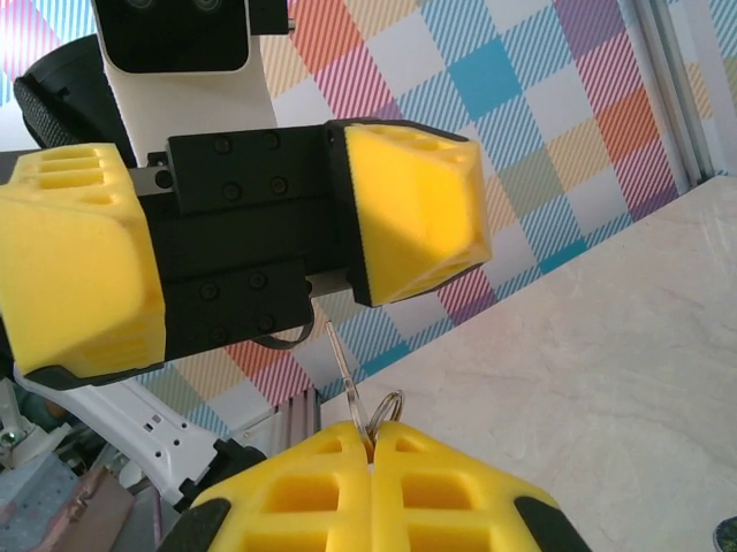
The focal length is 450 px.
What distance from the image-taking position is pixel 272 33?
5.82 inches

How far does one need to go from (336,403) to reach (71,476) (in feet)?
1.432

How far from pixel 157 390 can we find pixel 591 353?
659 mm

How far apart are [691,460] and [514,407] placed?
17.2 cm

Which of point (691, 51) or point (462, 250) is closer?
point (462, 250)

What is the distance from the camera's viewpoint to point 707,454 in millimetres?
352

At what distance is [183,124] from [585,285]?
0.598 metres

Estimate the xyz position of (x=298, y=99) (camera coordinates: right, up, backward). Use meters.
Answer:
(-0.091, 0.253, -0.639)

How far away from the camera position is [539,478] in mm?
412

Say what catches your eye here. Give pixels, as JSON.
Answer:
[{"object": "key", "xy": [349, 384]}]

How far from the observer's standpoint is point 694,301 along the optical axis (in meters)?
0.491

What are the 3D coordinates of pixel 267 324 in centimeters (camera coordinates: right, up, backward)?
(-3.2, -1.6, -15.2)

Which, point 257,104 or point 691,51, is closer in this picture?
point 257,104

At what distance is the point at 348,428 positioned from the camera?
8.7 cm

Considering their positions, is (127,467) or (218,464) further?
(127,467)

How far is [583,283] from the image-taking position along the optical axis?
2.050ft

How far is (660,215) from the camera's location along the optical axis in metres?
0.666

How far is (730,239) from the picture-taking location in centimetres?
54.4
